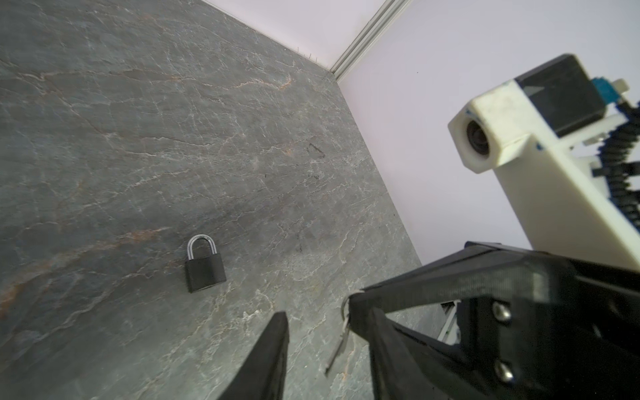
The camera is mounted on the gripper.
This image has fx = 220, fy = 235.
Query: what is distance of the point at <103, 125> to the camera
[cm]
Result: Approximately 22.3 cm.
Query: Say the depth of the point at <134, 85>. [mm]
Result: Approximately 262 mm.
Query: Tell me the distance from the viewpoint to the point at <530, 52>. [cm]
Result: Approximately 45.8 cm.
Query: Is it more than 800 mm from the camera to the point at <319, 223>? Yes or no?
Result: No.
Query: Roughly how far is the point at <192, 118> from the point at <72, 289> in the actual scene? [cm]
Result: Approximately 20.6 cm.
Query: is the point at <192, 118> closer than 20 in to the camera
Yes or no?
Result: Yes.
